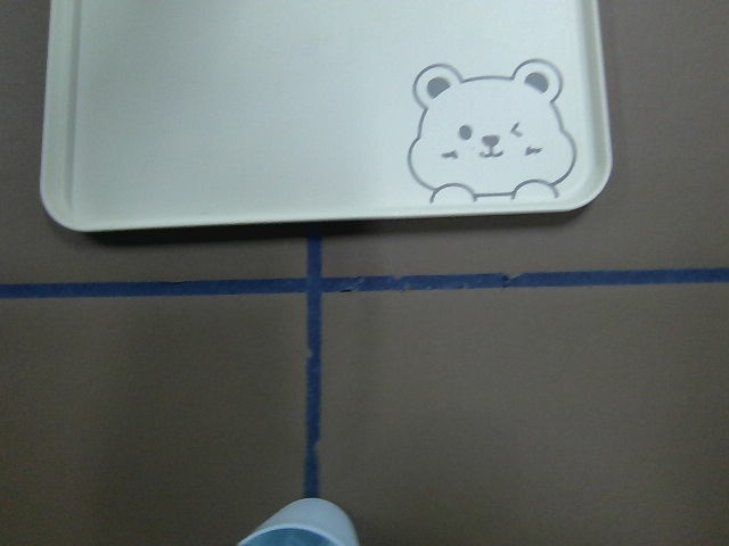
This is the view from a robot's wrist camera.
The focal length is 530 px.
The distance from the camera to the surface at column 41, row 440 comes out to 0.34 m.
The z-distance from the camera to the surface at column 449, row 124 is 0.36 m.
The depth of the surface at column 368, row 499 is 0.33 m.
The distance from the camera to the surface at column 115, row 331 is 0.35 m.
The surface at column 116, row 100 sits 0.37 m from the camera.
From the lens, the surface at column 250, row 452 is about 0.34 m away.
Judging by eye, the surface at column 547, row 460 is 0.33 m from the camera.
